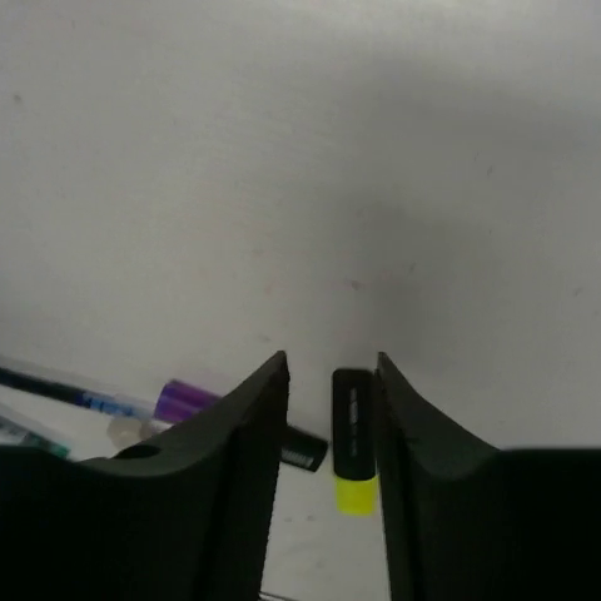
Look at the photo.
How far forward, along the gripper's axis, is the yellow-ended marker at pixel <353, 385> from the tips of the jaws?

about 2.2 inches

